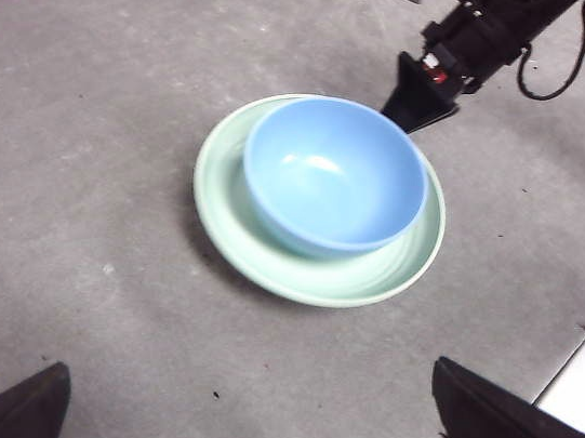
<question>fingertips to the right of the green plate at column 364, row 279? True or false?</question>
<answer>false</answer>
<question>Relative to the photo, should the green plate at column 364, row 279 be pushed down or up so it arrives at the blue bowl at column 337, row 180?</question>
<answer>up</answer>
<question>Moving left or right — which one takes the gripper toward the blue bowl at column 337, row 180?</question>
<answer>right</answer>
